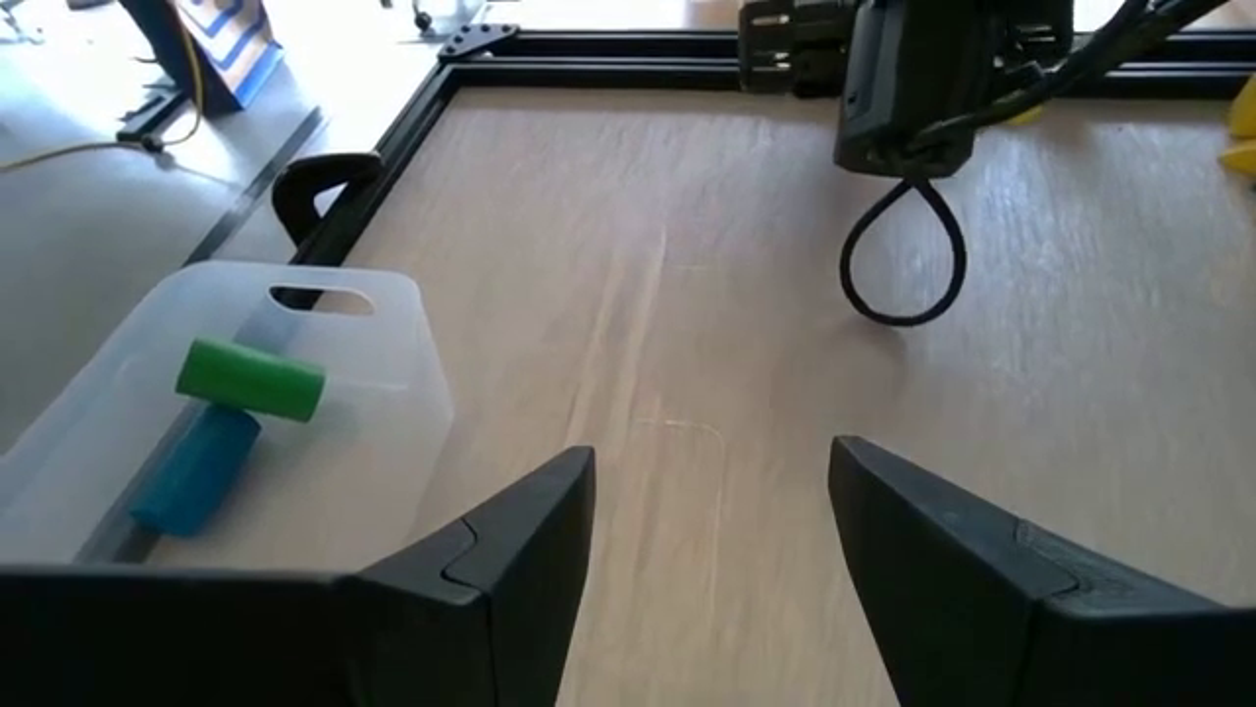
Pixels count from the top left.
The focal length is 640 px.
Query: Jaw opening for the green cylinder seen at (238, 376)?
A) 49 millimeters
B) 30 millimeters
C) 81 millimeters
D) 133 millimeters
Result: B
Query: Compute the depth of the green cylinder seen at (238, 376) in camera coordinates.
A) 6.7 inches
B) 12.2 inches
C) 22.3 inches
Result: B
